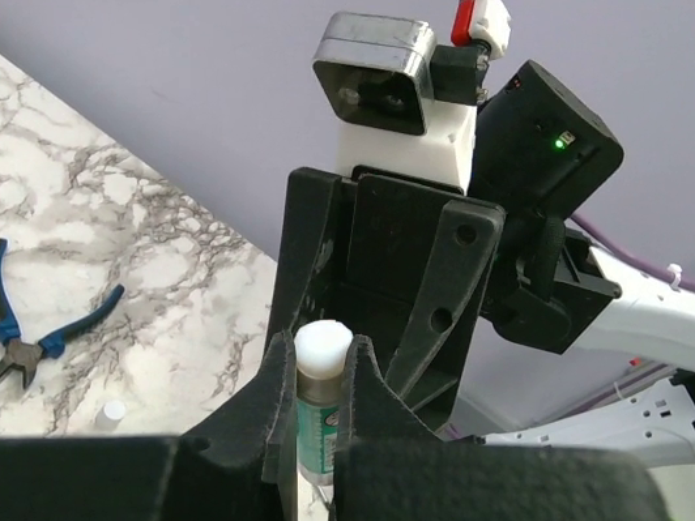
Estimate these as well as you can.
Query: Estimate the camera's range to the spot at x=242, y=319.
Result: Around 63.3 centimeters.
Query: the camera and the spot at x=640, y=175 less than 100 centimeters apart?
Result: Yes
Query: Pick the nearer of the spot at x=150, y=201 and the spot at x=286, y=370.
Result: The spot at x=286, y=370 is in front.
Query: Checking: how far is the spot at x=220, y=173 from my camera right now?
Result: The depth is 72.1 centimeters.
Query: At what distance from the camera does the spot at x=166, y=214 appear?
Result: I'd say 66.2 centimeters.
